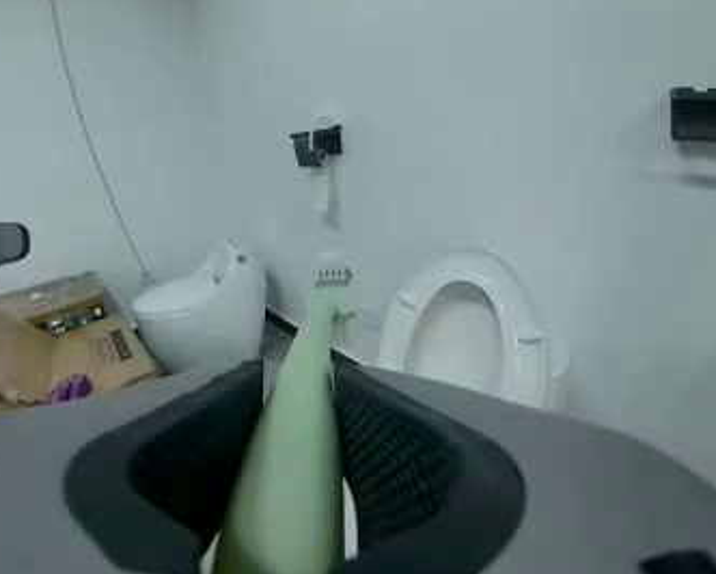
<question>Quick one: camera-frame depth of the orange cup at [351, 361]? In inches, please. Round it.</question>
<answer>This photo doesn't show any orange cup.</answer>
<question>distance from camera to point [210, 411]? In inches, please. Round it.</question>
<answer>Roughly 3 in from the viewpoint.</answer>
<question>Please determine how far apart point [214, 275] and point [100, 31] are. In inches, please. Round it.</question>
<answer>Looks like 62 in.</answer>
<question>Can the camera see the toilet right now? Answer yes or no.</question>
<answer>Yes</answer>
